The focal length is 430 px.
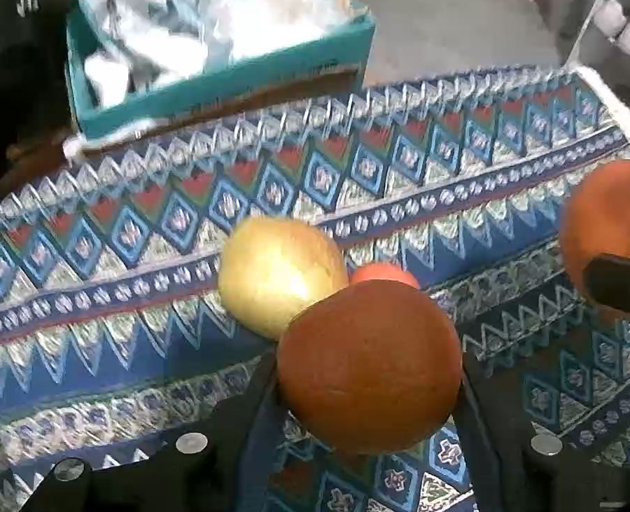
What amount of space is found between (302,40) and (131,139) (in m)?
0.220

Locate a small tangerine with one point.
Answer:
[383,274]

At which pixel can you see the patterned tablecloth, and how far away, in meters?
(124, 268), 0.271 meters

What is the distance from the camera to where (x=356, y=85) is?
51.3cm

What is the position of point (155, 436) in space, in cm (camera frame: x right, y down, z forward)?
(-9.4, 10.2, 22.1)

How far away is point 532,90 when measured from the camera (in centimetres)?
35.8

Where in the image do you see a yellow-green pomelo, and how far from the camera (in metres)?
(279, 274), 0.218 metres

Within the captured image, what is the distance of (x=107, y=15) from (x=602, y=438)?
23.66 inches

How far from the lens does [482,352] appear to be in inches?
10.35

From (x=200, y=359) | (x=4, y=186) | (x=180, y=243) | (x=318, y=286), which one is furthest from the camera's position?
(x=4, y=186)

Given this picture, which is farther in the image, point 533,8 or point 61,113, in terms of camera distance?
point 533,8

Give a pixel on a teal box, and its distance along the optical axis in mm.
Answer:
(228, 86), 422 mm

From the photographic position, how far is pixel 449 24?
1115 millimetres

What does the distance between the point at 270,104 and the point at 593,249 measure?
40.5cm

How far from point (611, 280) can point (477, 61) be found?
1.103 m

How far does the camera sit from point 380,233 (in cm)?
30.3

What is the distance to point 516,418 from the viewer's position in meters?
0.081

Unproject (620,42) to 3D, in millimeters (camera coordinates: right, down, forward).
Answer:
(765, -555, 792)

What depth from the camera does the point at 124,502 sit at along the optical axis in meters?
0.065

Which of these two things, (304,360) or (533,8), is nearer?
(304,360)

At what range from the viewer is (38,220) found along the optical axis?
271 millimetres
